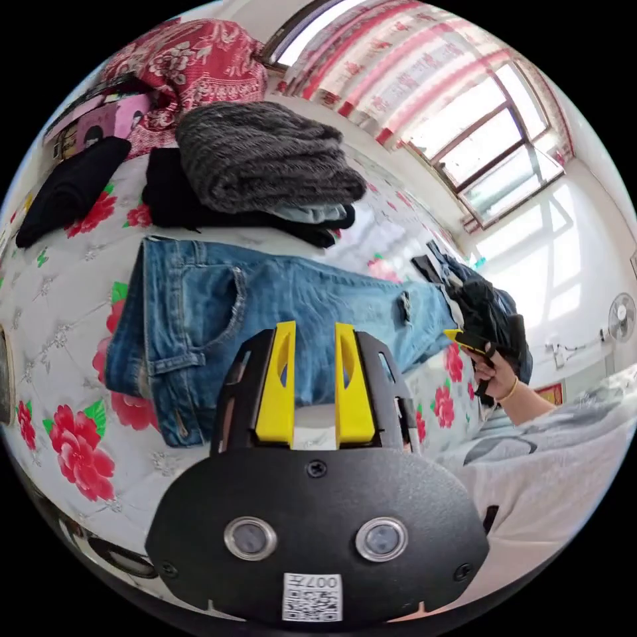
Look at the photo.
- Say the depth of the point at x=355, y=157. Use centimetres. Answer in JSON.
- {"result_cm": 104.4}
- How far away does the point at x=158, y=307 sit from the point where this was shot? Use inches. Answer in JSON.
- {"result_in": 5.8}
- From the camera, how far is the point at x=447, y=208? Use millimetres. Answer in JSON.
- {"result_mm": 1515}
